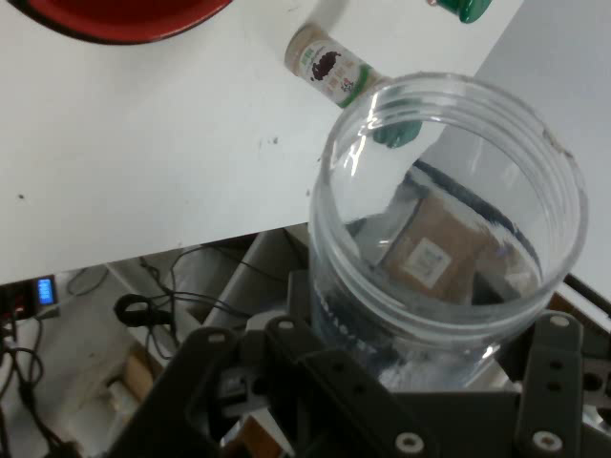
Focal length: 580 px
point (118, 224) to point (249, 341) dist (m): 0.274
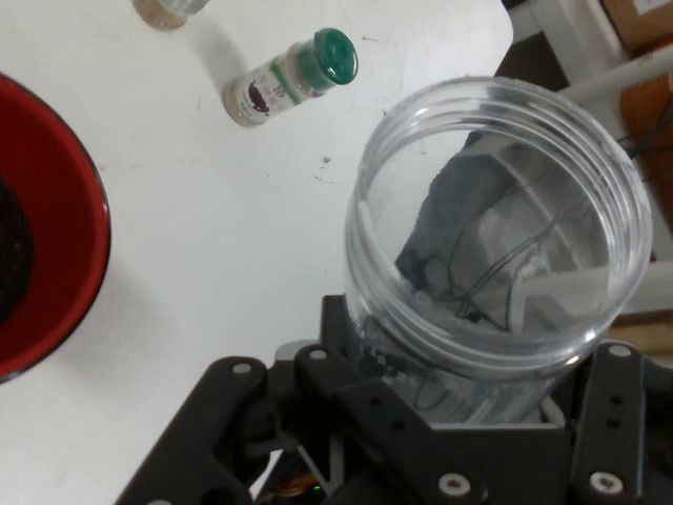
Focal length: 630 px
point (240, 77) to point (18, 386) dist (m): 0.256
